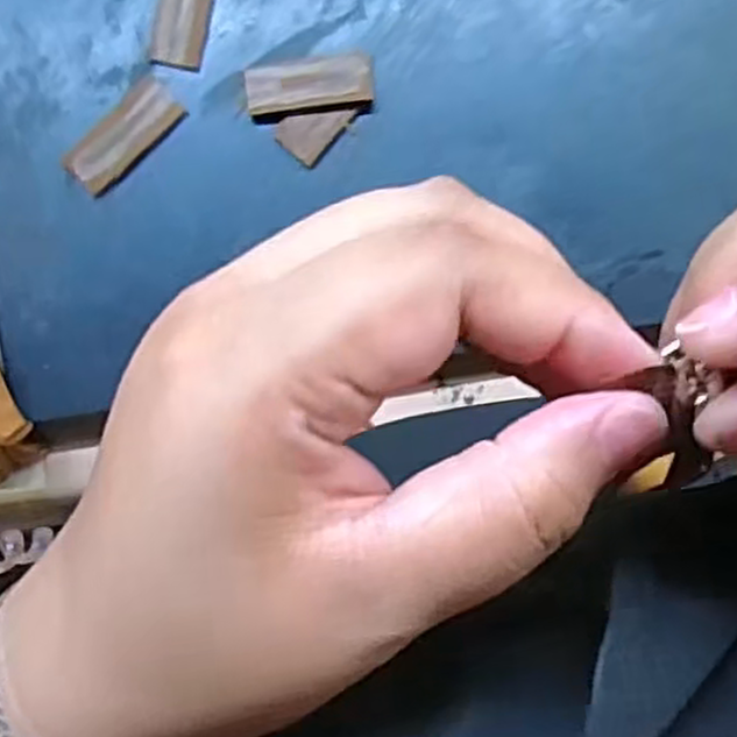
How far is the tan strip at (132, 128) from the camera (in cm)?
36.1
